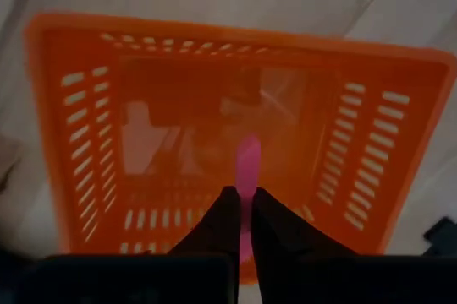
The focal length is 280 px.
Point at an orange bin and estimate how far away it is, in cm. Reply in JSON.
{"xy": [85, 152], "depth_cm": 11.4}
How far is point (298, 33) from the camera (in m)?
0.149
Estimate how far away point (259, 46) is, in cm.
9.7
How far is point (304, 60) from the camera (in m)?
0.142
